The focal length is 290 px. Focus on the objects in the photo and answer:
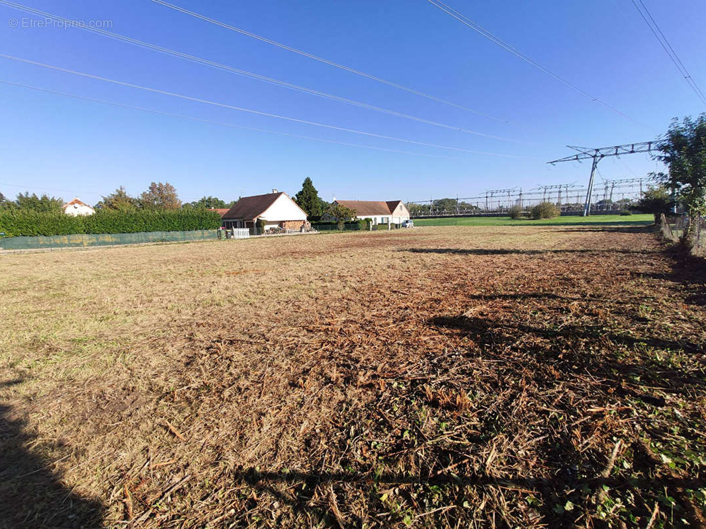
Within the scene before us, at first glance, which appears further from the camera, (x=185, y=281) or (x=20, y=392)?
(x=185, y=281)

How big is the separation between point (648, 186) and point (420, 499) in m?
54.5

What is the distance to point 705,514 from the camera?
1619 millimetres

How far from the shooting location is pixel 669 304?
5193 mm

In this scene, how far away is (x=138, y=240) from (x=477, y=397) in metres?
41.5

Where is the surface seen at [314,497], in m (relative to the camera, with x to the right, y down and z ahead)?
(-0.26, 1.58, 1.96)

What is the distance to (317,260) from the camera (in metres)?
14.7

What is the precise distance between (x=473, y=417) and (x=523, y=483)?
68cm

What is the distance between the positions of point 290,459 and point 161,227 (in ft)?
146

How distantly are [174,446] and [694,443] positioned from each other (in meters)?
4.07

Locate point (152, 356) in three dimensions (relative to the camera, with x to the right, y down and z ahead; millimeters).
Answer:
(-2965, 1370, 4299)

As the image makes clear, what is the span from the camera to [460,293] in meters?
6.88

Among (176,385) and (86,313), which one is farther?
(86,313)

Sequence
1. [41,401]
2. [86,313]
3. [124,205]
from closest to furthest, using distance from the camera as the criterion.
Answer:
1. [41,401]
2. [86,313]
3. [124,205]

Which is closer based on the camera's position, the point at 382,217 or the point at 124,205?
the point at 124,205

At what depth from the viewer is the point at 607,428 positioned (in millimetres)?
2326

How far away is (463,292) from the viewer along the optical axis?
22.7ft

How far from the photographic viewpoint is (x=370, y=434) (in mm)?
2508

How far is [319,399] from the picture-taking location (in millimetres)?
3044

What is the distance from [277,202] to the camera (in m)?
47.5

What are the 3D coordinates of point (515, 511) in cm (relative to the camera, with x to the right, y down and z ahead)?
(100, 151, 176)

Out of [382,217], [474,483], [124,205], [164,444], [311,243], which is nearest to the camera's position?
[474,483]

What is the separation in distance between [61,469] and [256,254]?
1714 centimetres
